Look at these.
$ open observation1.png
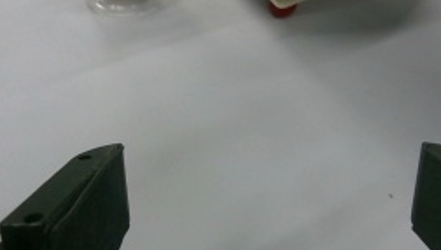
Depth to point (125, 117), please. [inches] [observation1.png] 7.0
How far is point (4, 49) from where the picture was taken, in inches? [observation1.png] 8.2
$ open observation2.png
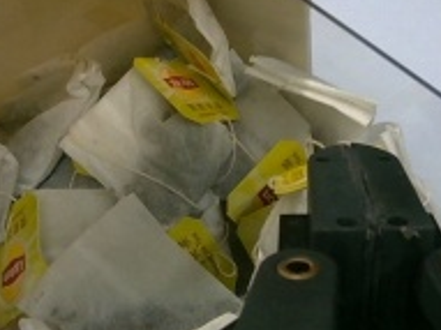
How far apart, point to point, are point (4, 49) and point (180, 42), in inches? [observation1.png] 3.7
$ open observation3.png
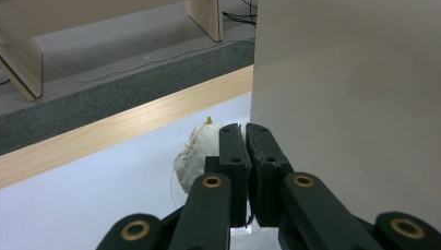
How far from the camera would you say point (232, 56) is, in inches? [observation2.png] 7.2
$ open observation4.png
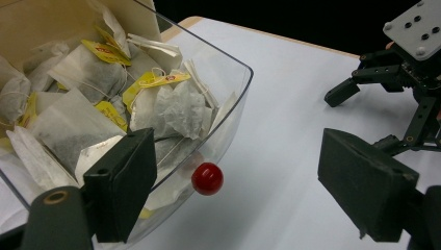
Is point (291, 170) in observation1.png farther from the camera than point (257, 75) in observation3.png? No
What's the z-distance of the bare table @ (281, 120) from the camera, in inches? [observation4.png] 11.9
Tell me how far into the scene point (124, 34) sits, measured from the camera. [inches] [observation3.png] 69.6
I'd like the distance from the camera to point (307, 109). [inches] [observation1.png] 7.1
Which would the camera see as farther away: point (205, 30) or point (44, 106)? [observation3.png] point (205, 30)
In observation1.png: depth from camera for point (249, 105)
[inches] 7.2
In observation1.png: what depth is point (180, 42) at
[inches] 8.3
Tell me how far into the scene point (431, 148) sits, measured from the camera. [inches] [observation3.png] 3.4
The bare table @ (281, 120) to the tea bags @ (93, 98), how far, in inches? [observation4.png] 8.8
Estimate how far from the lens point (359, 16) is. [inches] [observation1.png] 9.0
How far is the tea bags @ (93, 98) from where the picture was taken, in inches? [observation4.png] 6.0
